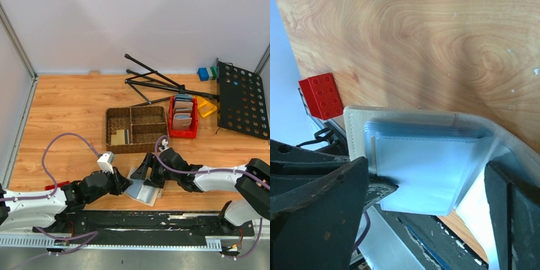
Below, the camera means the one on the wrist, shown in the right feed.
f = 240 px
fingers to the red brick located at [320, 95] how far 26.0 centimeters
